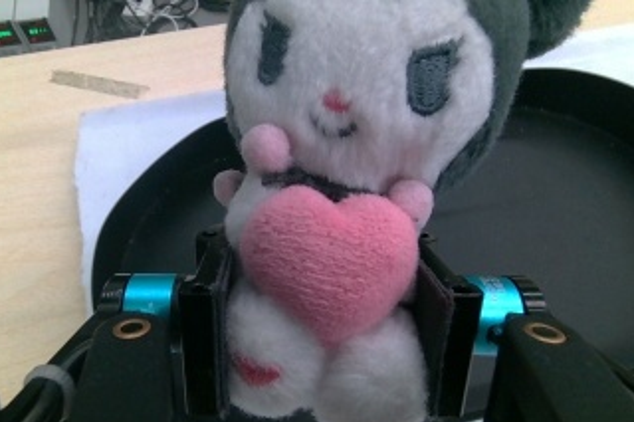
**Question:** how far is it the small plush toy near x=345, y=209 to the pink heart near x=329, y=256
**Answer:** Around 1.1 cm.

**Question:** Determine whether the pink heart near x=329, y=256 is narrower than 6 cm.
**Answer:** yes

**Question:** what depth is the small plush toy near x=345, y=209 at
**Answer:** Maybe 8.2 cm.

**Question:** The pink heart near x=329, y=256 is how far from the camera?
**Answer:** The pink heart near x=329, y=256 sits about 7.7 cm away.

